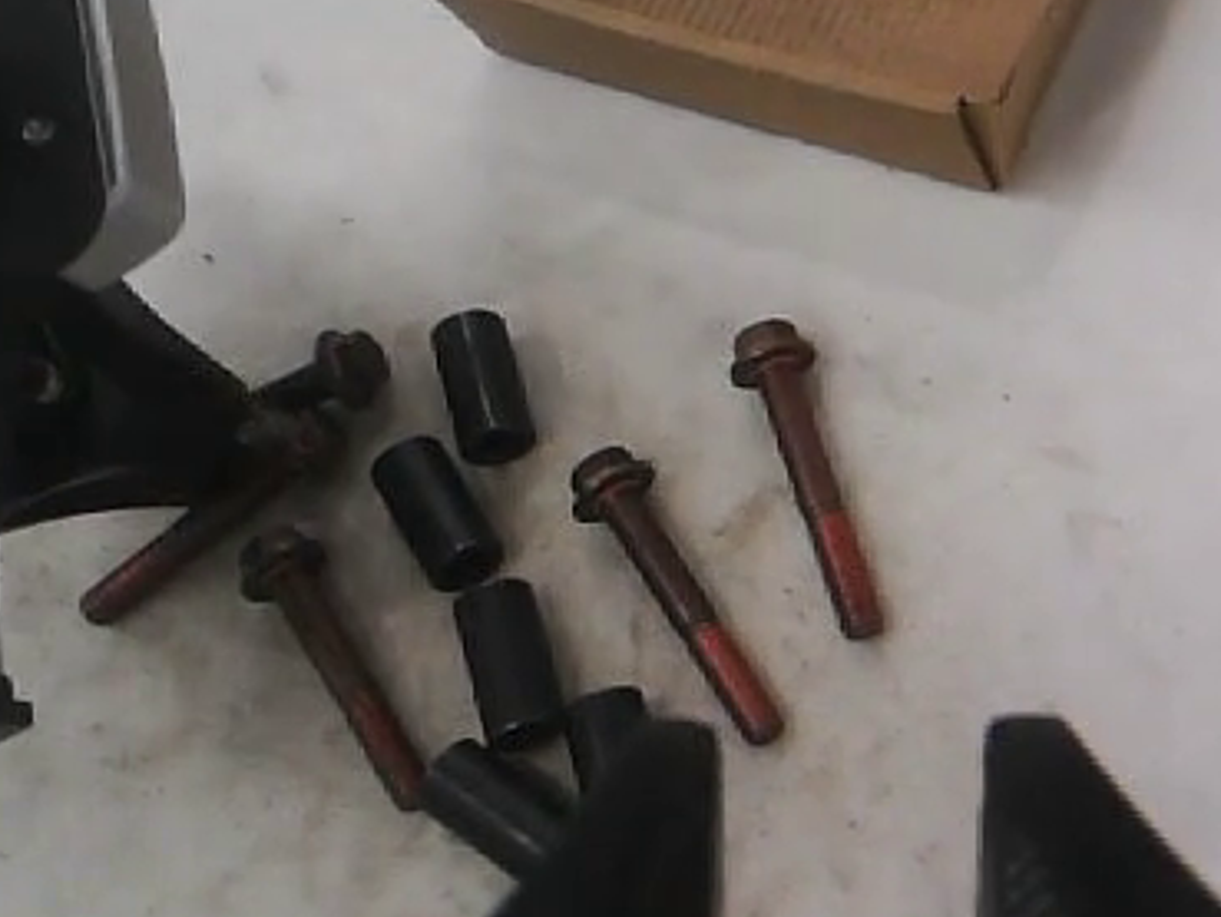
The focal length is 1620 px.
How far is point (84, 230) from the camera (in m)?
0.275
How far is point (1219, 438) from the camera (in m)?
0.345
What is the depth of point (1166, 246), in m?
0.365
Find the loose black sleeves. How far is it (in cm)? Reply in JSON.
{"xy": [481, 379], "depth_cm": 38.0}
